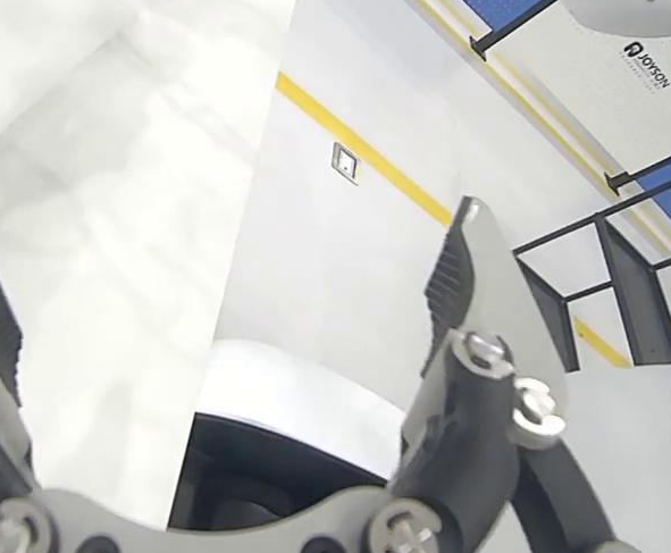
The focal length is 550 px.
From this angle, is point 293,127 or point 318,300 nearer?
point 318,300

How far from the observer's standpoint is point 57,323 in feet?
0.84

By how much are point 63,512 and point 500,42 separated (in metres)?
3.85

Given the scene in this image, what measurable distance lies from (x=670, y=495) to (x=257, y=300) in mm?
1136

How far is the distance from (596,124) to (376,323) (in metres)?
2.90

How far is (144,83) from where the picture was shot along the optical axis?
1.156ft

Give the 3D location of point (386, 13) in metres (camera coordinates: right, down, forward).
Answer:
(0.288, -1.383, 2.800)

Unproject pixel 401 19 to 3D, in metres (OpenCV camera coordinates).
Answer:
(0.377, -1.394, 2.916)

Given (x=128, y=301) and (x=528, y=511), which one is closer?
(x=528, y=511)

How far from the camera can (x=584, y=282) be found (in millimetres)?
2966

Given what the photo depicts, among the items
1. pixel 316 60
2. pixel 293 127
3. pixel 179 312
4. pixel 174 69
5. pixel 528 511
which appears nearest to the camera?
pixel 528 511

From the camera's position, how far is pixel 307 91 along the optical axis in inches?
76.69

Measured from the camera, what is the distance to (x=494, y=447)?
8.5 cm

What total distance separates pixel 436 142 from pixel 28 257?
2.52 metres

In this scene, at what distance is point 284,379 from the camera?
778 millimetres

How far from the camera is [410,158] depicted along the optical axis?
92.84 inches

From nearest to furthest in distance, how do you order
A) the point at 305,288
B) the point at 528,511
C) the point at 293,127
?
the point at 528,511 → the point at 305,288 → the point at 293,127

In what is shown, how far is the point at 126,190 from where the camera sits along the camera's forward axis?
313 mm

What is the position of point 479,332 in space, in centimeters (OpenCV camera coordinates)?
(2.4, 0.9, 9.9)

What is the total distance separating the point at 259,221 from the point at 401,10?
2.05 meters

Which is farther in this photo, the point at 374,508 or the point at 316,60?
the point at 316,60

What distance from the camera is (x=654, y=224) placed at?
4281mm

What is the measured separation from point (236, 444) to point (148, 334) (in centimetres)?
43.3
